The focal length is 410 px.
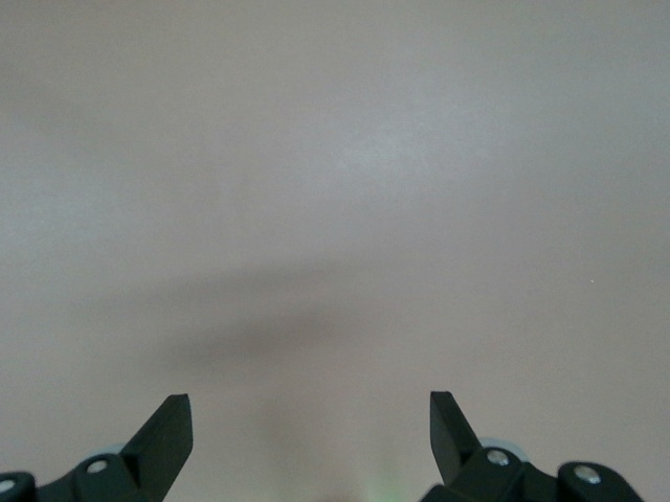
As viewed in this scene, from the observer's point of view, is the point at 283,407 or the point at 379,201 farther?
the point at 283,407

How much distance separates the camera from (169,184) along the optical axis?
639 mm

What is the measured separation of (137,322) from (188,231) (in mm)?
179

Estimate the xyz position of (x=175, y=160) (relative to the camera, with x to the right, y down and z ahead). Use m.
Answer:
(-0.255, -0.145, 0.634)

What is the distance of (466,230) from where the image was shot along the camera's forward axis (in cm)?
64.3

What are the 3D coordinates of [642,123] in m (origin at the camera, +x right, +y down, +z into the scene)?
(0.468, -0.198, 0.616)

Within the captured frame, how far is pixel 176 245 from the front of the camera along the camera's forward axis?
25.68 inches

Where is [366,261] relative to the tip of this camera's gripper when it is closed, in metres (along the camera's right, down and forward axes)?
(0.058, -0.045, 0.488)

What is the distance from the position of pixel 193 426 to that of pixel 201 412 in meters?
0.029

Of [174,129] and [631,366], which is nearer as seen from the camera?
[174,129]

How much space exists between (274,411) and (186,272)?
0.913 ft

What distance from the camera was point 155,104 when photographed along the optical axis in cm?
62.3

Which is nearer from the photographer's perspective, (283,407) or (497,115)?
(497,115)

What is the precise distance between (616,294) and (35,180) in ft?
3.129

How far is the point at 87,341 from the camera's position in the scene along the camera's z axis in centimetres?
67.6

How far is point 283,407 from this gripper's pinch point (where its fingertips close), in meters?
0.569

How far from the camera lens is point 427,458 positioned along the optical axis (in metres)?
0.696

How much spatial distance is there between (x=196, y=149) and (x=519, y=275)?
55.2 centimetres

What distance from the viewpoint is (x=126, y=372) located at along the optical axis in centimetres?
68.3

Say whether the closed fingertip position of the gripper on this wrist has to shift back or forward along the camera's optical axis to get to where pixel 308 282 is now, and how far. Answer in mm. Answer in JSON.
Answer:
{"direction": "forward", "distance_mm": 495}

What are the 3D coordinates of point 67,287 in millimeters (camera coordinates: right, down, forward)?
(-447, 57, 664)

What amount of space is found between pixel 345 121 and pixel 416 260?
24.5 cm

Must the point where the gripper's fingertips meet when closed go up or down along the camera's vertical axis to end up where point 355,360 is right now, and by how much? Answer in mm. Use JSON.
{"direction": "down", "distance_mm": 120}

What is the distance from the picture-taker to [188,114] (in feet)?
2.048

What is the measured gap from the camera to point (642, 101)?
0.612 metres
